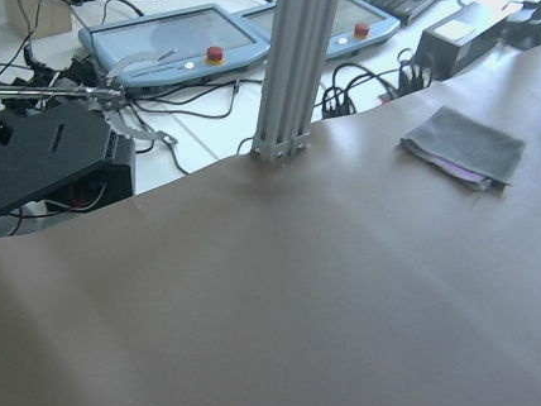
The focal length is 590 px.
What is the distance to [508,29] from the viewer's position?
4.008 feet

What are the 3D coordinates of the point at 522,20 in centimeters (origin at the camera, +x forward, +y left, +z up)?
(121.6, -50.8, 36.8)

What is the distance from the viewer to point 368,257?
60.4 cm

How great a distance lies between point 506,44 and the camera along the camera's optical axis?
1.230 metres

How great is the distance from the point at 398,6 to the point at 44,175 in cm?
96.5

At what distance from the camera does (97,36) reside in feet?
3.416

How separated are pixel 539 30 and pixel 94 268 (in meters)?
0.999

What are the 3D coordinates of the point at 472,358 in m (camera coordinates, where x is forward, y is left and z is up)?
(0.528, -0.175, -0.136)

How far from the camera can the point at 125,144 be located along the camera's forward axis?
0.674m

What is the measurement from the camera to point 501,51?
4.003 ft

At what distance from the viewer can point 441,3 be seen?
1.384 meters

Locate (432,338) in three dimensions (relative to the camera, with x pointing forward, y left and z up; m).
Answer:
(0.539, -0.145, -0.121)

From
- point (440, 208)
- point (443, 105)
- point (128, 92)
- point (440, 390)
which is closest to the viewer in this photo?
point (440, 390)

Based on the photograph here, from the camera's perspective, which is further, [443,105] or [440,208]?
[443,105]

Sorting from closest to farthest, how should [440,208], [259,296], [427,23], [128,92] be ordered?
[259,296]
[440,208]
[128,92]
[427,23]

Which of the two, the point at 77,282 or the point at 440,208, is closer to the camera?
the point at 77,282

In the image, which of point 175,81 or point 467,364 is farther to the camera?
point 175,81

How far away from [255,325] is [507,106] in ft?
1.840

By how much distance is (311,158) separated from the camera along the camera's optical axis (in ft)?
2.343

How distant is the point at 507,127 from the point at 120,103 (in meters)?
0.539

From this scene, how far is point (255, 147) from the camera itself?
688 millimetres

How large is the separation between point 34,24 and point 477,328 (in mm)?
895

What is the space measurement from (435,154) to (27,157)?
482 millimetres
